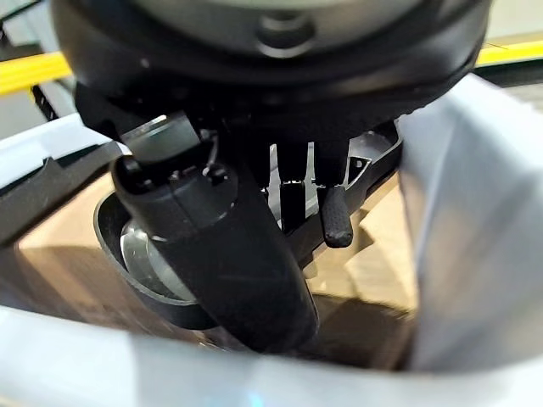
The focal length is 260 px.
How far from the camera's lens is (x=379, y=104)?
5.9cm

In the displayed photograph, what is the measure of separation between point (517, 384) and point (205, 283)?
9.5cm

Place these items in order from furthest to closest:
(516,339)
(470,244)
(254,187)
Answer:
1. (470,244)
2. (516,339)
3. (254,187)

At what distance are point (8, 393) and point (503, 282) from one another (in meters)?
0.19

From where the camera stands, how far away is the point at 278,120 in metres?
0.06

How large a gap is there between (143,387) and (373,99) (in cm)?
10.5

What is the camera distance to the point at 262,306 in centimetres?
7.6

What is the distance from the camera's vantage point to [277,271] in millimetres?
75

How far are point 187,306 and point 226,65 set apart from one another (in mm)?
110

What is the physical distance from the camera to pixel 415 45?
0.150 feet

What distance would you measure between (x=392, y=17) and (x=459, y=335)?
145 mm

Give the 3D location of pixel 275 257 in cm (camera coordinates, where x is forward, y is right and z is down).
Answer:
(7.4, 0.1, 1.3)

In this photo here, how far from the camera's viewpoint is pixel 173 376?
0.08 metres

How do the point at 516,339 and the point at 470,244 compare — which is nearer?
the point at 516,339

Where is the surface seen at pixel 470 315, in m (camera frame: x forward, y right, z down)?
(0.122, 0.094, 0.050)

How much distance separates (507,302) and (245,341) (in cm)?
10.5

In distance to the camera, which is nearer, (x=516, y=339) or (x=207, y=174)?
(x=207, y=174)

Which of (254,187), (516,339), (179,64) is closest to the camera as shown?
(179,64)

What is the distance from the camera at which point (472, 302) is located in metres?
0.12

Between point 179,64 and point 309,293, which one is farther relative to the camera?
point 309,293

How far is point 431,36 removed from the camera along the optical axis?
4.5cm

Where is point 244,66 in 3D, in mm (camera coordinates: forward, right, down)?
(48, -5, -27)

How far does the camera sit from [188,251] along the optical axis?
0.203 feet
